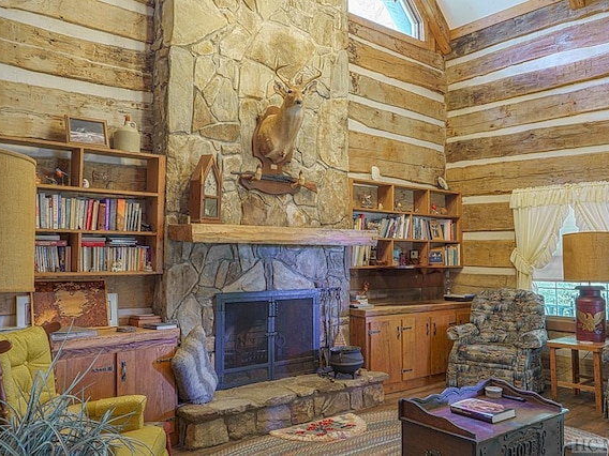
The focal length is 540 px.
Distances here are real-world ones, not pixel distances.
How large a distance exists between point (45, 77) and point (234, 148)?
153 centimetres

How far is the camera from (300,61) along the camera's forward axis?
5137 millimetres

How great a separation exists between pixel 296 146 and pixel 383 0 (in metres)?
2.65

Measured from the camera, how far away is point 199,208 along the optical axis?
13.6 feet

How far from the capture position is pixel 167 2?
4341 mm

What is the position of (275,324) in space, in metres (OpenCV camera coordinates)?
(-0.26, 0.87, 4.81)

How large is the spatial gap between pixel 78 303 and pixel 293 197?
2043mm

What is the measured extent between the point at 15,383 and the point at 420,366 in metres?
4.14

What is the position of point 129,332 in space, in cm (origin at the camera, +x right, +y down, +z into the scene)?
(-125, 75, 385)

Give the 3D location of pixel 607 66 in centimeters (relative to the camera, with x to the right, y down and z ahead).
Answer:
(304, -162, 546)

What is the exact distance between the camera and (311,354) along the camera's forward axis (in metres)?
5.06

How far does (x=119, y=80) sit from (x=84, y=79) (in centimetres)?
28

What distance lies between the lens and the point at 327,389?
453cm

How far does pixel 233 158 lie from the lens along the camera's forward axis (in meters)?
4.61

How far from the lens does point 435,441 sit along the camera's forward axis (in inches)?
110

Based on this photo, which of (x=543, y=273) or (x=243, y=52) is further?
(x=543, y=273)

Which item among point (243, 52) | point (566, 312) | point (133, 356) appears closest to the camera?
point (133, 356)

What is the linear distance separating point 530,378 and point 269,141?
324cm

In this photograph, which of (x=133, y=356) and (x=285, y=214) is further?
(x=285, y=214)

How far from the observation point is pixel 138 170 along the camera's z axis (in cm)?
440

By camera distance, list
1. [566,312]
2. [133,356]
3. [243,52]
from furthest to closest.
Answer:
1. [566,312]
2. [243,52]
3. [133,356]

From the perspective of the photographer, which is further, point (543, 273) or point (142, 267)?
point (543, 273)

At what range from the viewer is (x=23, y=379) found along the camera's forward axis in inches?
104
